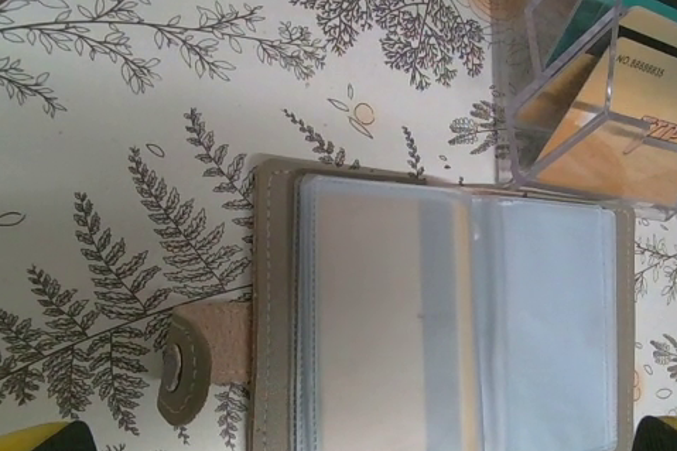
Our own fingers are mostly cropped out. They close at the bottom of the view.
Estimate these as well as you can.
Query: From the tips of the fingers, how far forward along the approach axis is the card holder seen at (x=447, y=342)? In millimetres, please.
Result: Roughly 75 mm ahead of the tips.
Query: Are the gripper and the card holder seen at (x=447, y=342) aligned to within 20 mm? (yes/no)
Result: No.
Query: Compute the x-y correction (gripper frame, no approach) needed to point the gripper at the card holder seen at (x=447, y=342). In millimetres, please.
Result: Go 28 mm to the right and 33 mm down.
